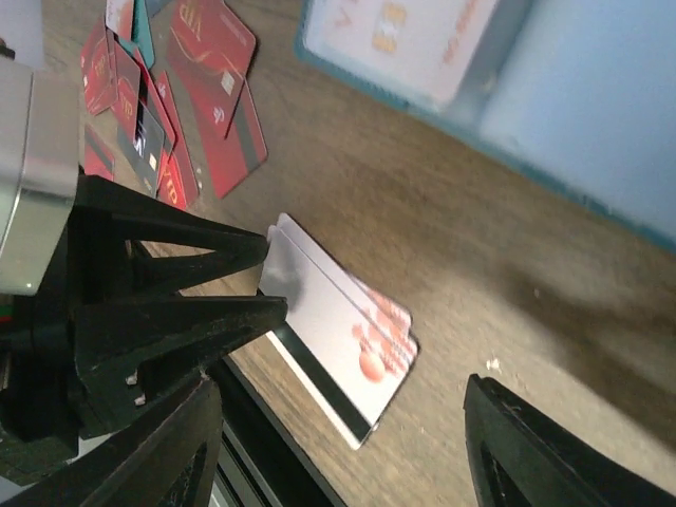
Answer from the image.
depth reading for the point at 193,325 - 0.139 meters
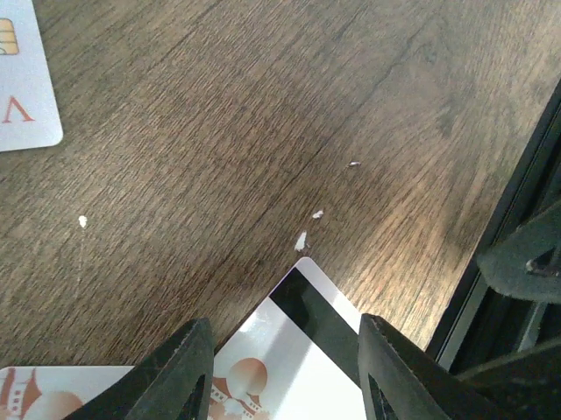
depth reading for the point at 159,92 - 0.096 meters
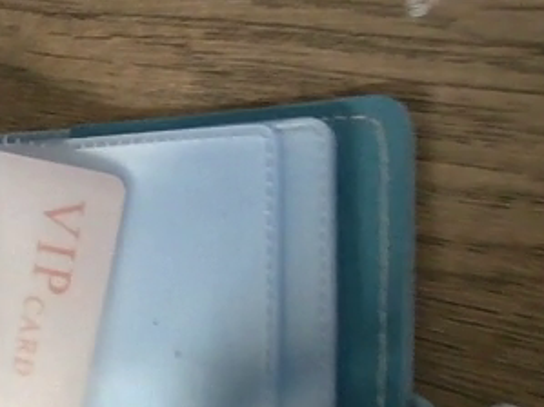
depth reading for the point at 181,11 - 0.121 meters
